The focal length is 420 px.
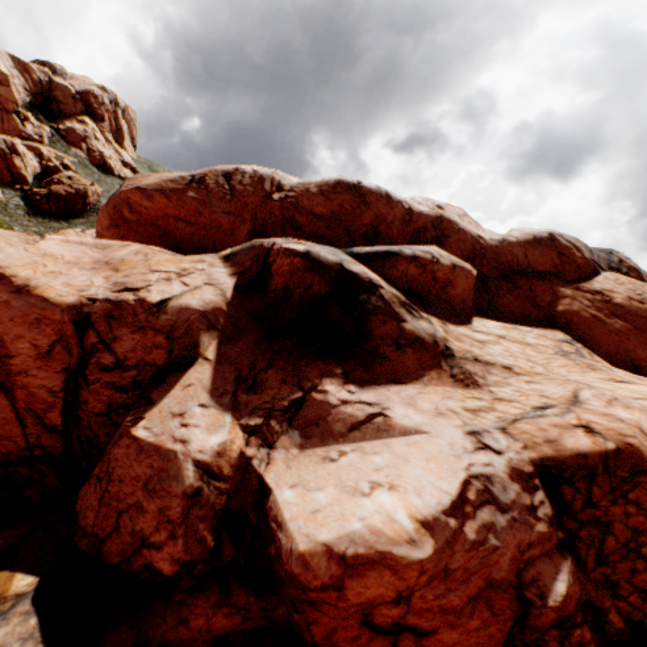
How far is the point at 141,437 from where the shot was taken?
11.6 metres

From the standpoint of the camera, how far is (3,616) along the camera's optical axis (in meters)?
8.68

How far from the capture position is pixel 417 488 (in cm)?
1053

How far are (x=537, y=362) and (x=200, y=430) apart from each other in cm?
1364

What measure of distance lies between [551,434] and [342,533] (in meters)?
7.17

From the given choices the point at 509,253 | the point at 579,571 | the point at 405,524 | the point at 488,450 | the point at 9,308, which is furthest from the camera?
the point at 509,253

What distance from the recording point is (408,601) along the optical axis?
29.4ft

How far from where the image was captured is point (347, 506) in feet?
33.1

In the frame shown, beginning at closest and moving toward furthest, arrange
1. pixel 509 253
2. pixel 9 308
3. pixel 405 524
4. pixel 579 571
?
1. pixel 405 524
2. pixel 579 571
3. pixel 9 308
4. pixel 509 253

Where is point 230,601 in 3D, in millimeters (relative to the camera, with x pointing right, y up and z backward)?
(-2372, -7107, -10080)

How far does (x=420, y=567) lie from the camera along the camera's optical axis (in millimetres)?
8832

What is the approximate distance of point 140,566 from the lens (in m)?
10.3

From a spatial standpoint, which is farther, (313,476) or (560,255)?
(560,255)

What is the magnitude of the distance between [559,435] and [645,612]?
438 centimetres

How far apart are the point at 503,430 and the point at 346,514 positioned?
604 centimetres

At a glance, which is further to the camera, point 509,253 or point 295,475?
point 509,253

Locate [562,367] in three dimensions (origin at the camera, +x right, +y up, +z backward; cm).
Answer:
(948, -185, -1751)

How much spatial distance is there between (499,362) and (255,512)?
10936mm

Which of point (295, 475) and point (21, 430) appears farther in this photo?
point (21, 430)

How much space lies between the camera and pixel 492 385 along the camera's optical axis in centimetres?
1574

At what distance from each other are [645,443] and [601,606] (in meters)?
4.54

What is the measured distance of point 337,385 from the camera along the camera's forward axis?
15017 millimetres

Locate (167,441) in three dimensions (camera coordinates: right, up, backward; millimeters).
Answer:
(-4428, -3354, -11396)
